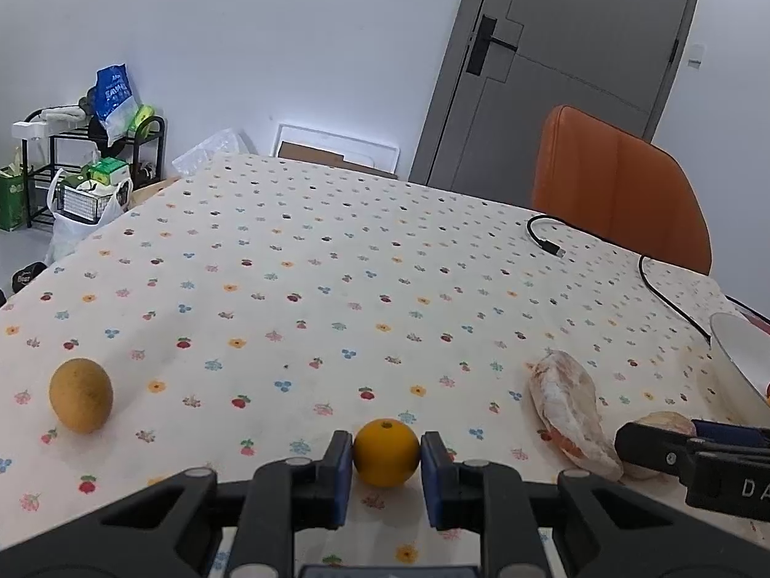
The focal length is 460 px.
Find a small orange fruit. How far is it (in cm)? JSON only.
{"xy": [385, 446], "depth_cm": 14.8}
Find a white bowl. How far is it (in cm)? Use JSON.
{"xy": [747, 357], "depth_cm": 34.7}
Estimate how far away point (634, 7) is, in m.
1.253
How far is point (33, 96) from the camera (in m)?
1.404
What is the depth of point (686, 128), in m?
1.322
